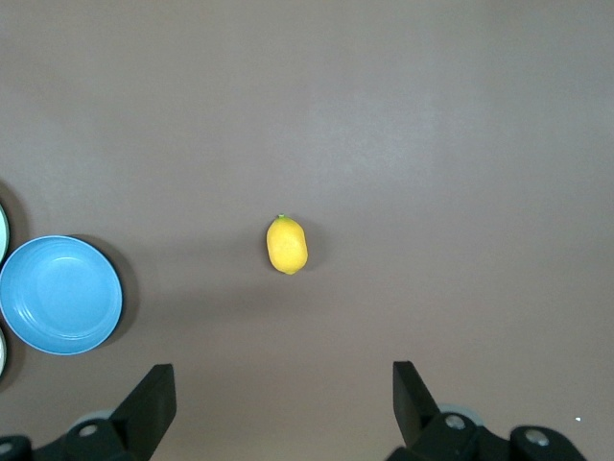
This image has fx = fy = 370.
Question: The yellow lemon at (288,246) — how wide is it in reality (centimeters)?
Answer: 6.1 cm

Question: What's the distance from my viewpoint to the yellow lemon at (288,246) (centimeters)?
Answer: 55.3 cm

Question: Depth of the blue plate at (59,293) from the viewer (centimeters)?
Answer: 61.0 cm

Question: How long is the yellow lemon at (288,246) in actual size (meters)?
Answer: 0.093 m

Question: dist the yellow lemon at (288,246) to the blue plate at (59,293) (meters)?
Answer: 0.396 m

